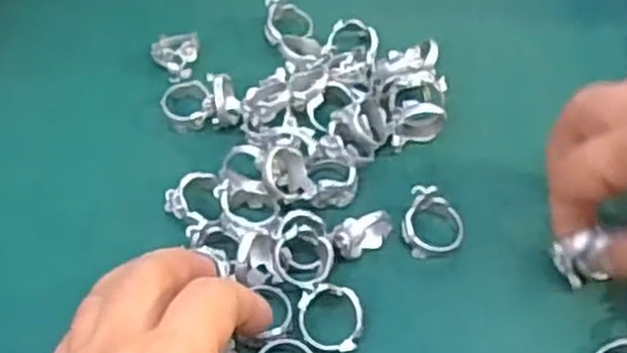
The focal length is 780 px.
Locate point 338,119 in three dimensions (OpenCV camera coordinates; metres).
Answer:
(0.011, -0.026, 0.365)

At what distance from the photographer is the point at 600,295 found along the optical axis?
329mm

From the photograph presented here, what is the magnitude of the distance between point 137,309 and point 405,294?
0.399 feet

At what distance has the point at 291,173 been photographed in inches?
13.92

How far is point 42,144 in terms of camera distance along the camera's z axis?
36.3 centimetres

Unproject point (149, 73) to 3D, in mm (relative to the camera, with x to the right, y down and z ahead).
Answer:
(-84, -52, 394)

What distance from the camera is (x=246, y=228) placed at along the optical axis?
1.054 feet

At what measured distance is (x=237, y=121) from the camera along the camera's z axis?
1.230ft

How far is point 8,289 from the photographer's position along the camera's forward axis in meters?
0.321

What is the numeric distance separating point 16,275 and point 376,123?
178 millimetres

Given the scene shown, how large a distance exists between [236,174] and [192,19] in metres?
0.113

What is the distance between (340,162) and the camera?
0.357 meters

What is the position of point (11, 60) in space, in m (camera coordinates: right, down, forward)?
(-0.155, -0.059, 0.390)

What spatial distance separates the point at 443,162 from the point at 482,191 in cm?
2.4

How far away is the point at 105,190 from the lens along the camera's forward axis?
356 mm

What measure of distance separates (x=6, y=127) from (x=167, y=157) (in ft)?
0.258

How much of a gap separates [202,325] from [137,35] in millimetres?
214

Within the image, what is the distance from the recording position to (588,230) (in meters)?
0.319
